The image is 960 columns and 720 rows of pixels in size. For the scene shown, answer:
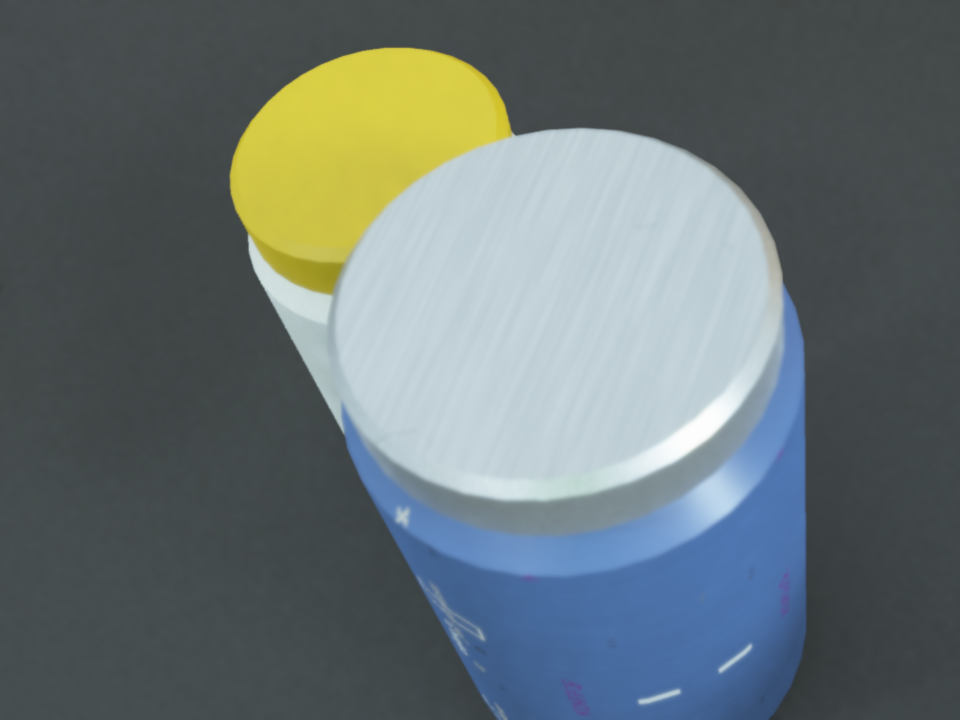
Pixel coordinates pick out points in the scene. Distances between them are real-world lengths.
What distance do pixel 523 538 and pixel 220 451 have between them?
17.3cm

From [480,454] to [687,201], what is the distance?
5.3 cm

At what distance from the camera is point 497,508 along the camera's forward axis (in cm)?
18.7

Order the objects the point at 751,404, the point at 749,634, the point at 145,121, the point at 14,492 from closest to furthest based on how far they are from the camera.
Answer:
the point at 751,404
the point at 749,634
the point at 14,492
the point at 145,121

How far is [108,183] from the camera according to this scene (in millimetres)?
419

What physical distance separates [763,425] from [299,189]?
0.359 feet

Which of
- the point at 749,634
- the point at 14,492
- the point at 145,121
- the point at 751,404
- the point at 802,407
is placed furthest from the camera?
the point at 145,121

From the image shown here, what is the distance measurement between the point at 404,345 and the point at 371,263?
0.018 metres

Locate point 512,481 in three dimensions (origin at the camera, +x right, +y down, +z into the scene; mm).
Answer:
(4, 17, 183)

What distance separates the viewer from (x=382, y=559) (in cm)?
32.3

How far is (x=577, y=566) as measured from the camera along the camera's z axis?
19.5 centimetres

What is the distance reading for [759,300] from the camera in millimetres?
192

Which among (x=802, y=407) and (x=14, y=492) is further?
(x=14, y=492)

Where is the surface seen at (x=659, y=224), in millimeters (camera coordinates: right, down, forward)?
(27, -21, 203)

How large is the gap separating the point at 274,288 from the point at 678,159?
0.326 feet

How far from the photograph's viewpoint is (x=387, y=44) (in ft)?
1.410

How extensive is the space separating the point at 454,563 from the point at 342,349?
0.037 m

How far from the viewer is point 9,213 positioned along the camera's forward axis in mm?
420

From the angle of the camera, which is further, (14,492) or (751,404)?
(14,492)

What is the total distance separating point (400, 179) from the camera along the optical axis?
10.17 inches

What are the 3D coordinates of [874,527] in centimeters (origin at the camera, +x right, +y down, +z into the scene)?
(9.0, 3.8, 30.3)

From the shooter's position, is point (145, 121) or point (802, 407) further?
point (145, 121)

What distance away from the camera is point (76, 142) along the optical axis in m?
0.433
